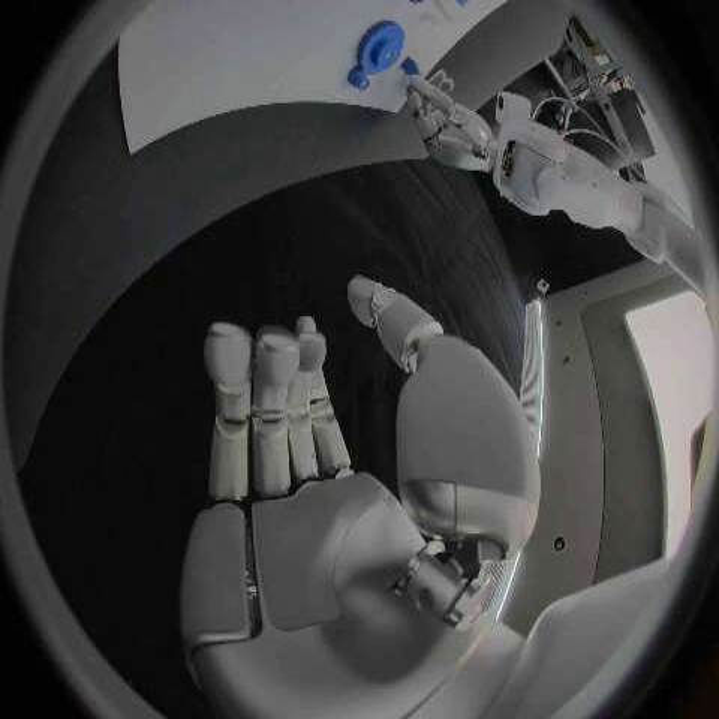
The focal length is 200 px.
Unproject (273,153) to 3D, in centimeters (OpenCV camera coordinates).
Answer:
(-10.3, -21.3, 19.7)

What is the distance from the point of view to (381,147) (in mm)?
365

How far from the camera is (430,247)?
1116 millimetres

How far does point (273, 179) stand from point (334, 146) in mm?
116

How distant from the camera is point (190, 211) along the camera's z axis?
0.168 metres

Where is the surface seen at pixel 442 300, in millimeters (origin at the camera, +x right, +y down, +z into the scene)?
(527, -283, 1115)

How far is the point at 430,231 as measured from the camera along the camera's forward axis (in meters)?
1.152

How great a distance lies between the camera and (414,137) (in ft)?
1.317

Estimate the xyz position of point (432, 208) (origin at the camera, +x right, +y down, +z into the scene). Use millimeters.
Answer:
(556, -857, 1225)

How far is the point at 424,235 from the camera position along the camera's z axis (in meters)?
1.098

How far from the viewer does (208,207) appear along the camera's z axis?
0.616 ft

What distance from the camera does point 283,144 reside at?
0.195 metres

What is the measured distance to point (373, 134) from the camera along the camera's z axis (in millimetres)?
298

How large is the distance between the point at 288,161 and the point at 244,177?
0.231 feet
